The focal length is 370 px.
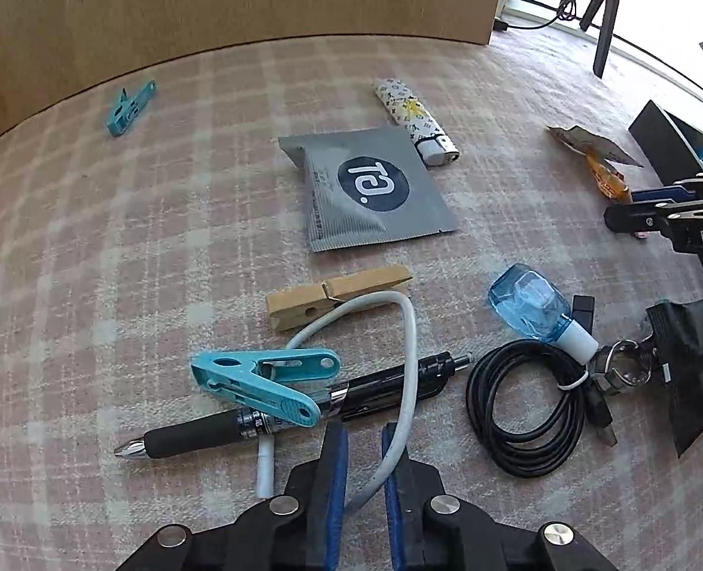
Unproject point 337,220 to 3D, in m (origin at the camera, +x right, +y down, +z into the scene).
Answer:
(-0.006, -0.029, 0.163)

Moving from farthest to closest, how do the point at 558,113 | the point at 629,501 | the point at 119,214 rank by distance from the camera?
the point at 558,113 → the point at 119,214 → the point at 629,501

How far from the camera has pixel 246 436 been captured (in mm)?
119

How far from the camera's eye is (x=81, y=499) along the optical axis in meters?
0.104

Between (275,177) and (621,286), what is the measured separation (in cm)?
20.6

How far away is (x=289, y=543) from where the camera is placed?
0.063 metres

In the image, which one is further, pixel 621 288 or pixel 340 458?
pixel 621 288

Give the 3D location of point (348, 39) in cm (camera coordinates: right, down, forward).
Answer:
(-0.5, -21.5, 26.7)

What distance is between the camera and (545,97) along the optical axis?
0.262 m

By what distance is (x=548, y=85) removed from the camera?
0.276m

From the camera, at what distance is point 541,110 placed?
24.8 cm

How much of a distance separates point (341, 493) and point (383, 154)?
6.47 inches

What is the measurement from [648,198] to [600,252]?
6.1cm

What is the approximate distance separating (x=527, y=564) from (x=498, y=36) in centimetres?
44.8

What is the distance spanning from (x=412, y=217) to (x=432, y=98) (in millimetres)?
119

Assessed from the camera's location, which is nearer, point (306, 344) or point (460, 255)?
point (306, 344)

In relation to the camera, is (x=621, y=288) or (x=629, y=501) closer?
(x=629, y=501)

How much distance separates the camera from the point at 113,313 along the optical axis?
14.4cm

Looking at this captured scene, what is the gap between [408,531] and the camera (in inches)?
2.63

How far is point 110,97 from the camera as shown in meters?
0.222

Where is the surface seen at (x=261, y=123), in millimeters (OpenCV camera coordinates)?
(-54, -100, 204)

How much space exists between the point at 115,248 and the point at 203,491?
12.5cm

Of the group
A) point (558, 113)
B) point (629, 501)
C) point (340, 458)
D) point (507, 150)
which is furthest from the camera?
point (558, 113)
